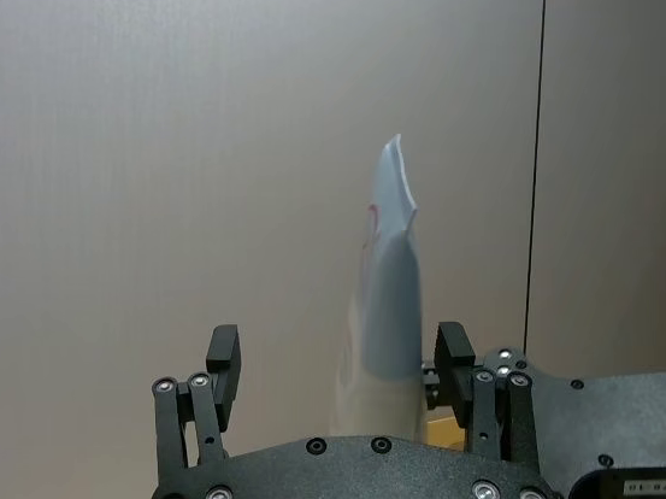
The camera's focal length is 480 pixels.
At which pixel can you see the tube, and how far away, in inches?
(387, 310), 6.2 inches

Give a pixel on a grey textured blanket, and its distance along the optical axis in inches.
No grey textured blanket in this image

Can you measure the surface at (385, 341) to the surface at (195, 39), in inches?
13.5

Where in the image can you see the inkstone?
Not in view

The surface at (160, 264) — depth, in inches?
15.5

